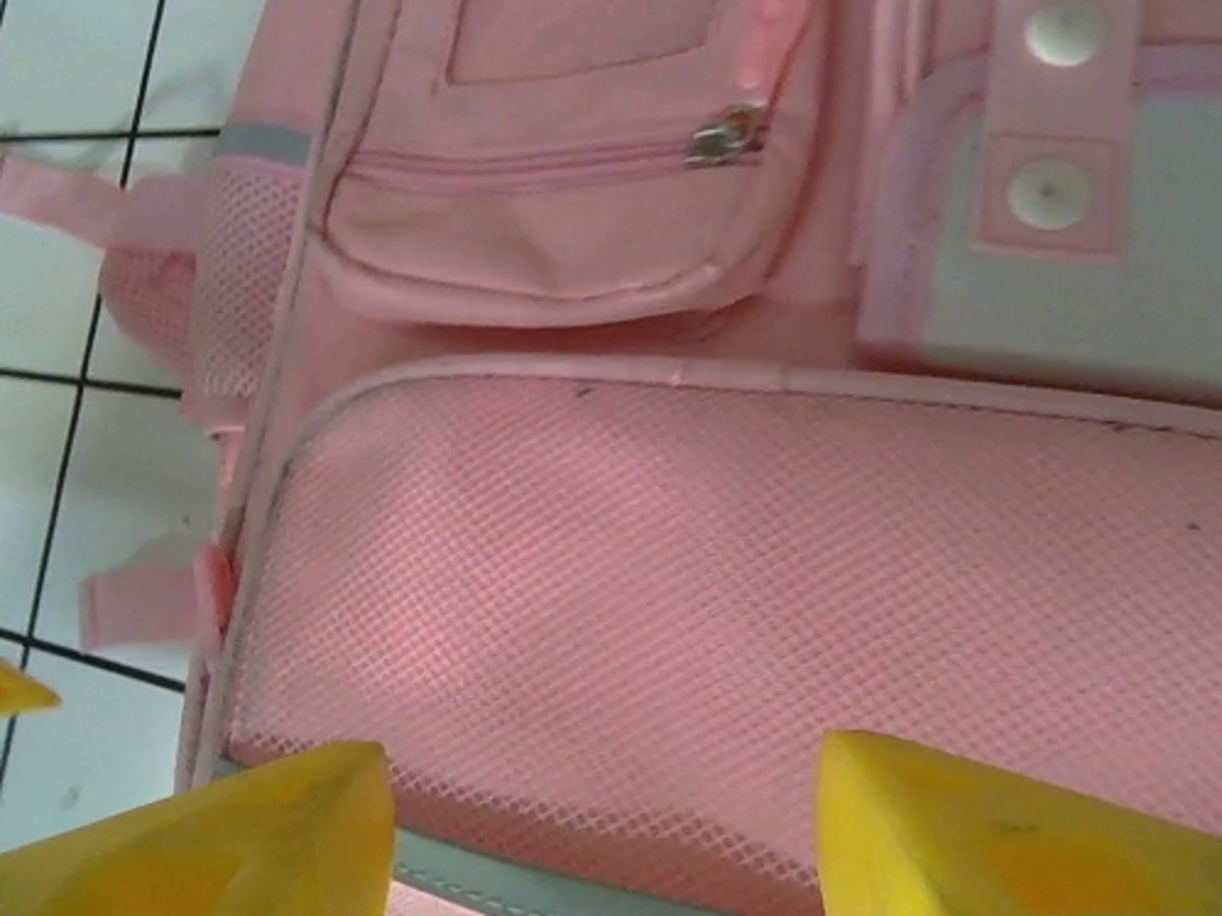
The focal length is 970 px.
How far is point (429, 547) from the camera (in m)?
0.189
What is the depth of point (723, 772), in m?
0.161
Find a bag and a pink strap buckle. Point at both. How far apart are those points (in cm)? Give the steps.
Bag: at (591, 525), depth ≈ 17.9 cm
Pink strap buckle: at (1064, 42), depth ≈ 18.2 cm
Offset in the image plane ≈ 12.8 cm
Depth offset = 18.2 − 17.9 = 0.3 cm
Total distance = √(offset in the image plane² + depth offset²) = √(12.8² + 0.3²) = 12.8 cm
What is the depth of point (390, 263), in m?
0.225
